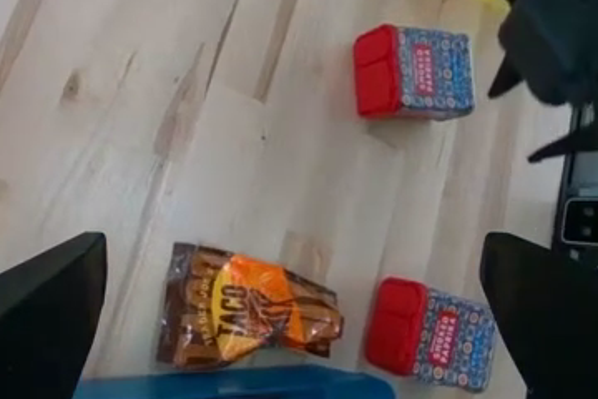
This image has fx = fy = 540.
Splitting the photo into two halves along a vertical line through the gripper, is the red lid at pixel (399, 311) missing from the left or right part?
Left
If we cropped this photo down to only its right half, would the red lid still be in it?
Yes
